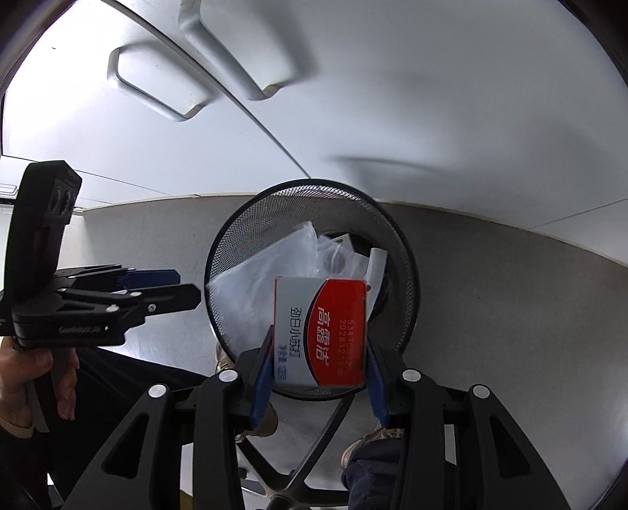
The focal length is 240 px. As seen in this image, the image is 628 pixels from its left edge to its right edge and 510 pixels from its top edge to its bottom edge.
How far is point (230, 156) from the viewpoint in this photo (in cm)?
27.3

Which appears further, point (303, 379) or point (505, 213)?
point (505, 213)

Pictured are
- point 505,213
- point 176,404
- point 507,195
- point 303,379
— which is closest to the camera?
point 176,404

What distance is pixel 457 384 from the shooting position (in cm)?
41.8

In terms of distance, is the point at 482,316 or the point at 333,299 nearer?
the point at 333,299

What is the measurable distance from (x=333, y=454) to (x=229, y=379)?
2.040ft

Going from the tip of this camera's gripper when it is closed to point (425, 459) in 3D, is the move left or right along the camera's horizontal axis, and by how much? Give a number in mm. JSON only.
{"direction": "right", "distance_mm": 27}

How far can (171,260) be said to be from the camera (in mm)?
648

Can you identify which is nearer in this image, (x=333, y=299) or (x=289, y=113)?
(x=333, y=299)

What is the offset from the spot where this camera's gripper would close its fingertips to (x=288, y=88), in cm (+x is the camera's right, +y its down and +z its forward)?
(-2.0, -16.1, 0.2)

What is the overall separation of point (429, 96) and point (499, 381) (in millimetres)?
570

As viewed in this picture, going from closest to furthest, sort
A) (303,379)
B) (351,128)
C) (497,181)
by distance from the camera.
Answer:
(303,379) → (351,128) → (497,181)

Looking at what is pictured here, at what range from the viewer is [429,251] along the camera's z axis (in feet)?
1.44

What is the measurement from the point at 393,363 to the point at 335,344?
25 mm

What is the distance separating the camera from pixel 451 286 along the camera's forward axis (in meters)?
0.43

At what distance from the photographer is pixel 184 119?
14.1cm

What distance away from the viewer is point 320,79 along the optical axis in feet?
0.39

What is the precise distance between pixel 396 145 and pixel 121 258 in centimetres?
102.7

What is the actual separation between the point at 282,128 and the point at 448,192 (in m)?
0.24

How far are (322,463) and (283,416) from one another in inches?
7.48

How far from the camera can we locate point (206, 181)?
0.40 metres

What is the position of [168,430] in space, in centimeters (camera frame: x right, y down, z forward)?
(-4.7, 5.1, 5.4)

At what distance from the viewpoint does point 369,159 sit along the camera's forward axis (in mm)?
244

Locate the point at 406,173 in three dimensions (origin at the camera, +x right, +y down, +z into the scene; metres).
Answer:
(0.110, -0.117, 0.262)

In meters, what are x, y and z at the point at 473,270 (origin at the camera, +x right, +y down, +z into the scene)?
(0.315, 0.001, 0.412)

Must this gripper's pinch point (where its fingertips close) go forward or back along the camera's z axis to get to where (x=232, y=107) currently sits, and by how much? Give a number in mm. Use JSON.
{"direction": "forward", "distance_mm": 26}

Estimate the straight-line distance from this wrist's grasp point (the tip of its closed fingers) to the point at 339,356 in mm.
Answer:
37
